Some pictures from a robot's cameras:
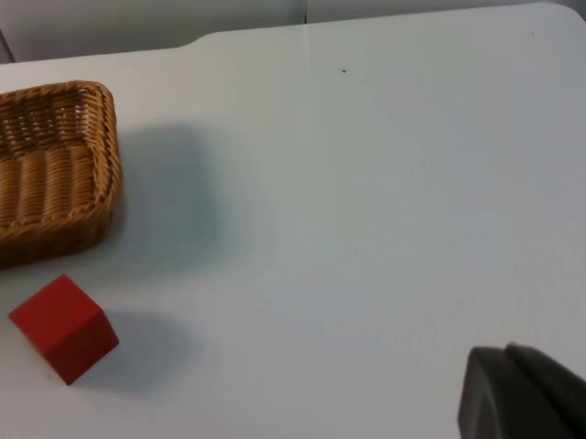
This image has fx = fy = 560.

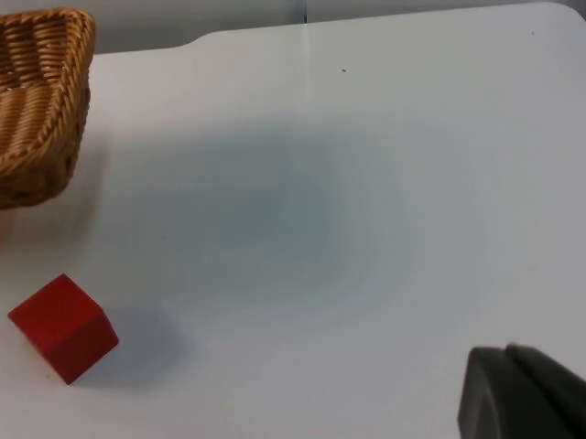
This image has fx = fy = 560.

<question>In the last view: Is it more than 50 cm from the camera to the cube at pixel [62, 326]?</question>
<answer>No</answer>
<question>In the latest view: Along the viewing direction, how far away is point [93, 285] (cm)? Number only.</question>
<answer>48.1</answer>
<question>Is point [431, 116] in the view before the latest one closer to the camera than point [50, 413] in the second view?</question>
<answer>No</answer>
